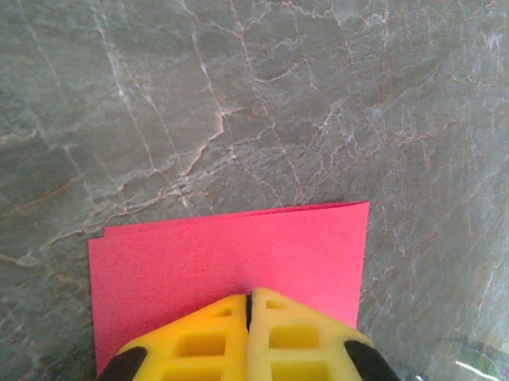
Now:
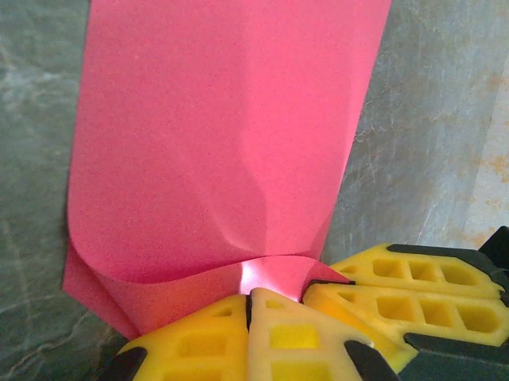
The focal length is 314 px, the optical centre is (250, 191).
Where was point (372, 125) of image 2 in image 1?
[374, 277]
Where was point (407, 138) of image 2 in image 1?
[431, 245]
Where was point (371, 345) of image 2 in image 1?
on the gripper
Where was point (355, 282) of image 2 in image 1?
out of view
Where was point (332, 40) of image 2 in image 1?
[294, 268]
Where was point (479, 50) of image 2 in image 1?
out of view
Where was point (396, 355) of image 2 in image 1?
out of view
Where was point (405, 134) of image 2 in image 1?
[427, 245]
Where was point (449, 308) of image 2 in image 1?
out of view
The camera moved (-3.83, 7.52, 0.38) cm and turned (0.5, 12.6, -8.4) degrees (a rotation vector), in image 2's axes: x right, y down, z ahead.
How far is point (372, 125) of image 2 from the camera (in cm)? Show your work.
Same point in image 1: (374, 277)
Lens distortion: small
Corrected for the turn = (374, 277) rotated by (-0.5, -12.6, 8.4) degrees = (287, 287)
Parallax in y = 287 - 125 = 162 px
Pixels from centre = 287 - 191 = 96 px
Depth = (focal length · move down - pixels from centre · move ahead) / parallax = (314 · 7.52 - 96 · 0.38) / 162 = (2361.28 - 36.48) / 162 = 2324.8 / 162 = 14.4 cm
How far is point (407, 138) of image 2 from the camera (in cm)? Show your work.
Same point in image 1: (431, 245)
Lens distortion: small
Corrected for the turn = (431, 245) rotated by (-0.5, -12.6, 8.4) degrees = (340, 262)
Parallax in y = 262 - 138 = 124 px
Pixels from centre = 262 - 191 = 71 px
Depth = (focal length · move down - pixels from centre · move ahead) / parallax = (314 · 7.52 - 71 · 0.38) / 124 = (2361.28 - 26.98) / 124 = 2334.3 / 124 = 18.8 cm
